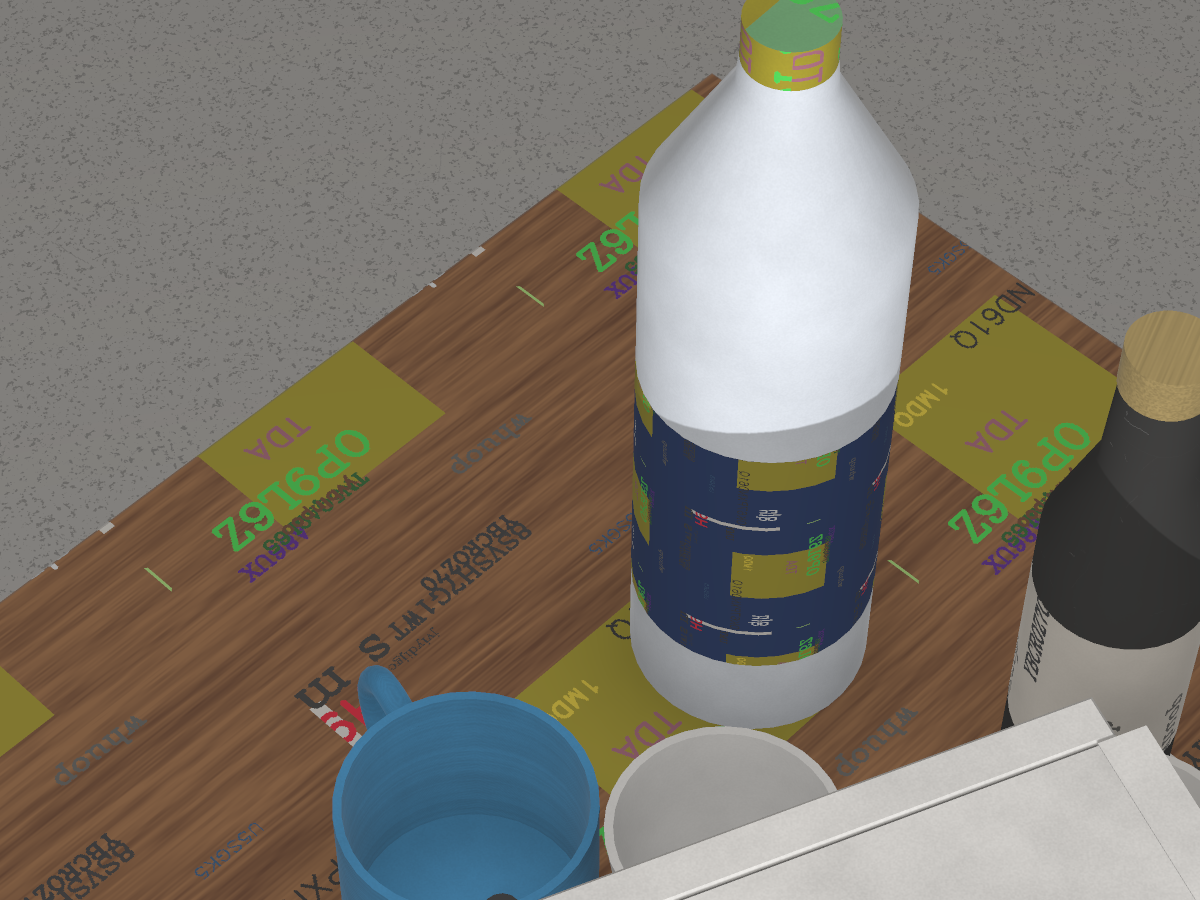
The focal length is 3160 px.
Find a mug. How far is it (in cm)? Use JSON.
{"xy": [462, 799], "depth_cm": 111.0}
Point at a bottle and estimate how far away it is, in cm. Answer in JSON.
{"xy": [766, 378], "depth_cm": 99.2}
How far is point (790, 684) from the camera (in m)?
1.127
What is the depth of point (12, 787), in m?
1.129
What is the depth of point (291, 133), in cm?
222.0
